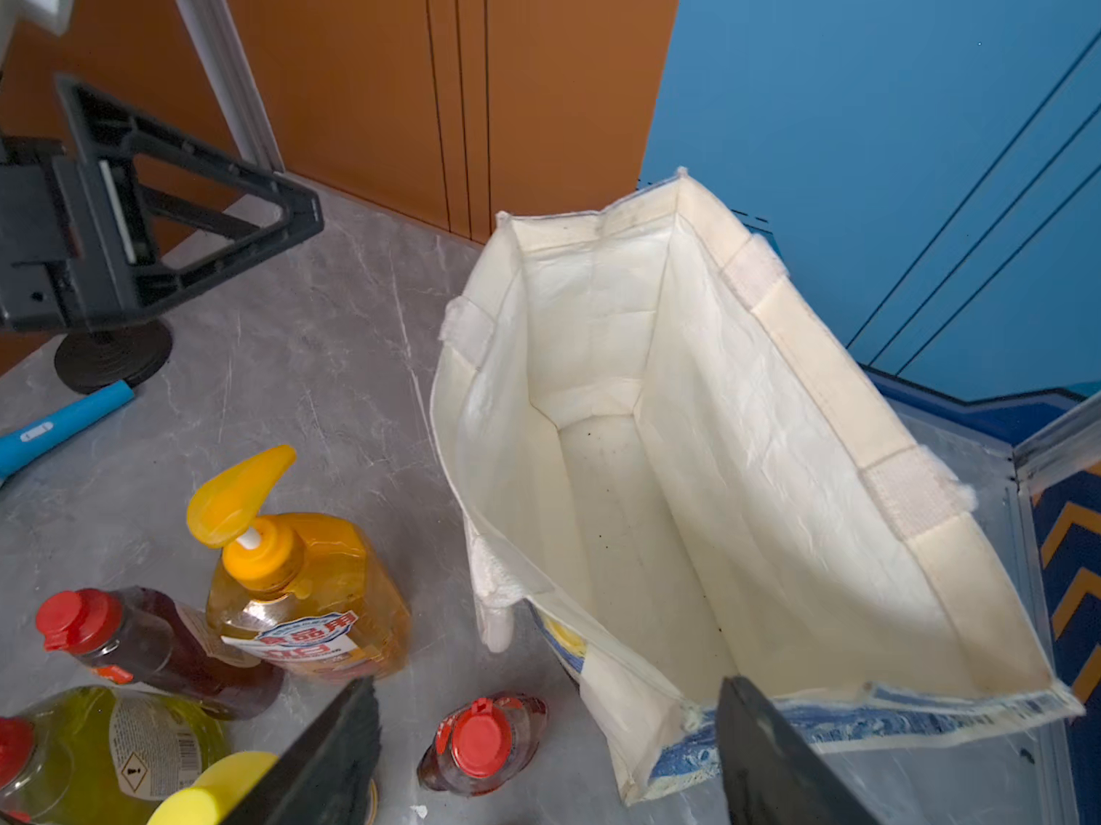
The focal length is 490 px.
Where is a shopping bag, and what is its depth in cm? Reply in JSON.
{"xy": [618, 316], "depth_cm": 46.8}
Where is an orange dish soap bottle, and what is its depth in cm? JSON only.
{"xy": [308, 607], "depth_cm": 28.2}
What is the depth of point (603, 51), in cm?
51.9
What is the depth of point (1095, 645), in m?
0.501
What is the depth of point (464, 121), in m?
0.644
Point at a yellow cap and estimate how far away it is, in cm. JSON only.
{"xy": [196, 807], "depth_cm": 19.2}
